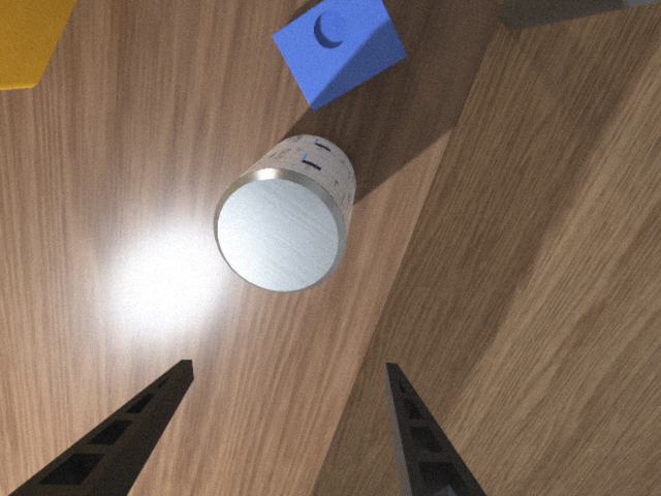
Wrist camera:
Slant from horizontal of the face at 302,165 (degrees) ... 90
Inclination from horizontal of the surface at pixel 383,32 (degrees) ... 0
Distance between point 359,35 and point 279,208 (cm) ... 13
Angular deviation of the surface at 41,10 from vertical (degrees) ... 0
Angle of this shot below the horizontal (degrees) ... 64
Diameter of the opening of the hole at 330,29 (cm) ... 2
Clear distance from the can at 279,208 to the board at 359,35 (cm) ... 2
